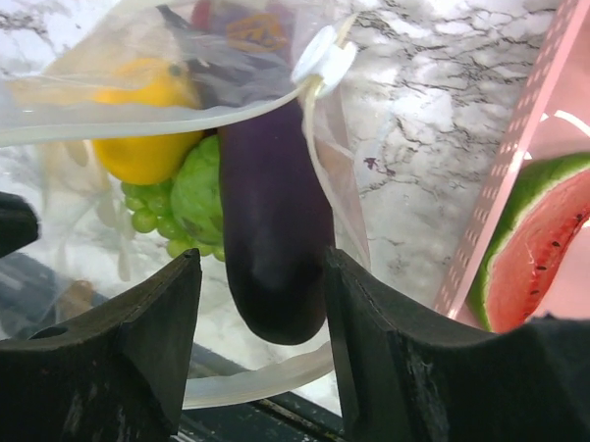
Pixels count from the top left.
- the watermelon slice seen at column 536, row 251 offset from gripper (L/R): 6.8 in right
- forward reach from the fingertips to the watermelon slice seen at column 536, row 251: 2.2 in
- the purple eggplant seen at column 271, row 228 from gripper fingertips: 0.7 in
